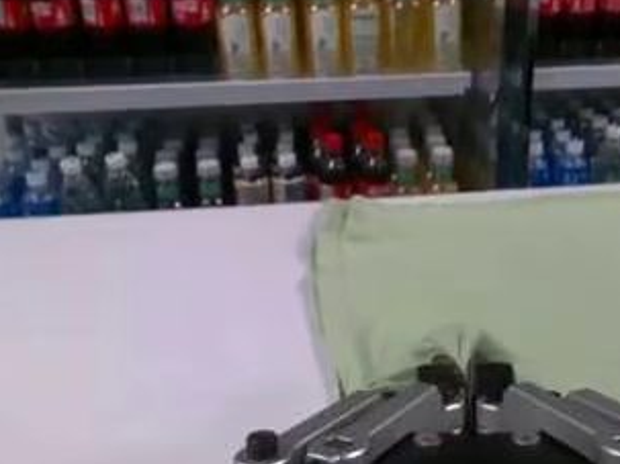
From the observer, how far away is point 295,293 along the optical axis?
16.08 inches

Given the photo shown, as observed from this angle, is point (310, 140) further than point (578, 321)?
Yes

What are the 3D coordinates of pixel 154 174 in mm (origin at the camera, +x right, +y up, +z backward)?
(-267, 102, -1246)

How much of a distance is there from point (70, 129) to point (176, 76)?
349 millimetres

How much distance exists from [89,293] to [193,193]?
860 mm

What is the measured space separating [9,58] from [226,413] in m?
1.019

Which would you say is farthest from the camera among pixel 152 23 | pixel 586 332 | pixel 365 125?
pixel 365 125

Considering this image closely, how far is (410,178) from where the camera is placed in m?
1.252

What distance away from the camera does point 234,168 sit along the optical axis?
1279 millimetres

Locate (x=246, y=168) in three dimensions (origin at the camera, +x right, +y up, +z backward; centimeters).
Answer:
(-10.8, 11.4, -123.6)

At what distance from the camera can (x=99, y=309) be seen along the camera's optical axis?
408mm

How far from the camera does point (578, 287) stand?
0.387 meters

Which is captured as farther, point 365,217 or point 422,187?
point 422,187

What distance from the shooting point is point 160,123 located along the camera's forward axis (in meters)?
1.416

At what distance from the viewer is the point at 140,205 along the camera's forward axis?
125.5 cm

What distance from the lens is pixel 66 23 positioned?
1.134 metres

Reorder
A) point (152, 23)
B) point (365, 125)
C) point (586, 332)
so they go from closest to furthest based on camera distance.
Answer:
point (586, 332), point (152, 23), point (365, 125)

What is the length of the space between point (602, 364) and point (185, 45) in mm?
990

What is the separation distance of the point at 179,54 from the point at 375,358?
0.941 m

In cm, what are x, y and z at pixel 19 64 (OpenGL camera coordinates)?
(-46.2, 27.2, -116.8)

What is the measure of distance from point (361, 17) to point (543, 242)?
2.630 ft

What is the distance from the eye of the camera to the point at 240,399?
330 millimetres

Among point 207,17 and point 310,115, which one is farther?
point 310,115
